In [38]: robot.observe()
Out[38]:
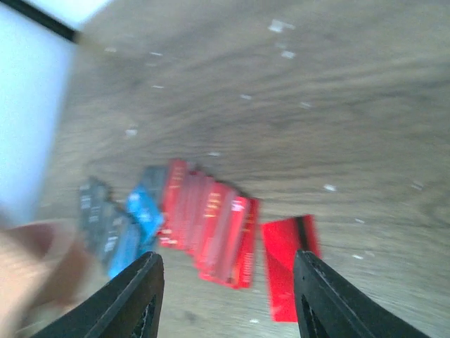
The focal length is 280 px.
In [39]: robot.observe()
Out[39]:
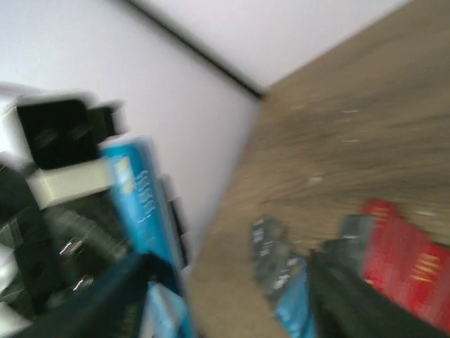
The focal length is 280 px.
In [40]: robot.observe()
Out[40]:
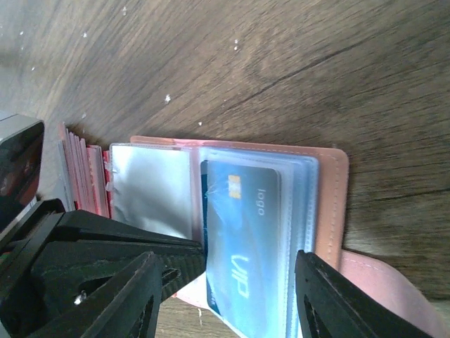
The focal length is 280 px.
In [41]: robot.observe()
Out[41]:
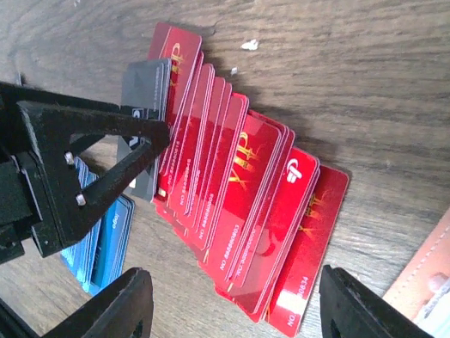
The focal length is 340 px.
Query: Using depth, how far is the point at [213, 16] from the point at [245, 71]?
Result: 1.7in
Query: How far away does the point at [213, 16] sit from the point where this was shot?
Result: 7.7in
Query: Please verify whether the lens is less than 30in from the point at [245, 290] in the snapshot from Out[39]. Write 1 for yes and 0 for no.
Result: 1
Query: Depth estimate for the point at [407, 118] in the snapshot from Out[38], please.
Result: 8.3in
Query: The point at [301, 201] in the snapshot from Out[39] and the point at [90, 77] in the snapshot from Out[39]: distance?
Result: 24.3in
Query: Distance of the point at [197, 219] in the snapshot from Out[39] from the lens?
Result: 32.0in
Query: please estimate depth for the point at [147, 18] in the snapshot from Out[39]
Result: 31.8in
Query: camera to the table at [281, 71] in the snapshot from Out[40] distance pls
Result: 4.8in
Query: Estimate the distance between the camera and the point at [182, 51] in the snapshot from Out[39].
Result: 33.5in
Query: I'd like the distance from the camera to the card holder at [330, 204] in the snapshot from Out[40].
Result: 4.4in
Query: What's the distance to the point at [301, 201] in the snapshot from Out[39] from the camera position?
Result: 19.1in
